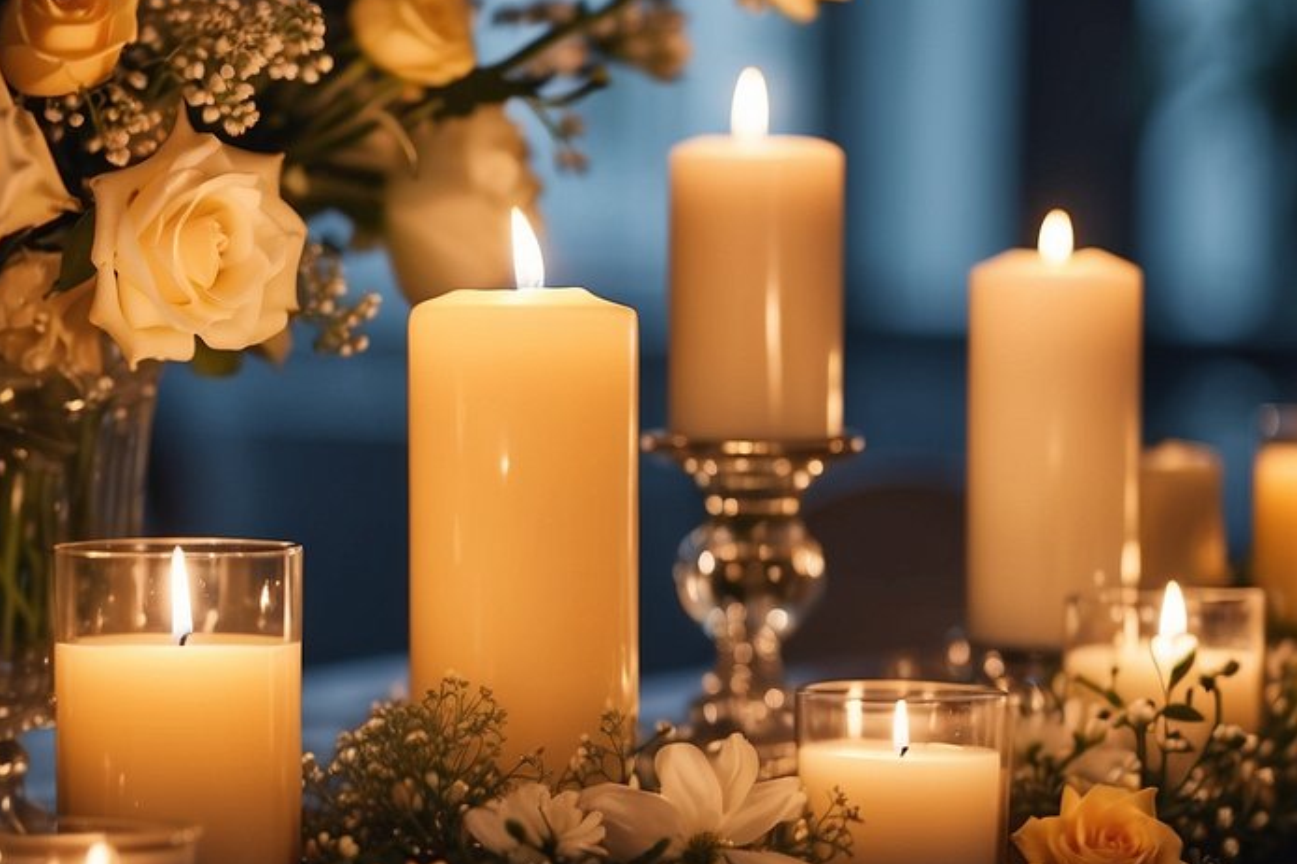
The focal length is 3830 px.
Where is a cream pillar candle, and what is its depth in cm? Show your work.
Pixel: (527, 504)
Endpoints: (514, 209), (555, 771)
Apparent size = sqrt((555 - 514)^2 + (771 - 209)^2) = 563 px
Actual size ≈ 18.7 cm
Distance = focal length * actual size / apparent size = 3830 * 18.7 / 563 = 127.2 cm
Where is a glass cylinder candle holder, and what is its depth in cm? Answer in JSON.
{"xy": [183, 702], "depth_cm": 119.1}
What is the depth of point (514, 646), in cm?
127.0
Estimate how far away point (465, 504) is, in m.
1.270
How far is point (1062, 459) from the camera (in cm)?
148.6
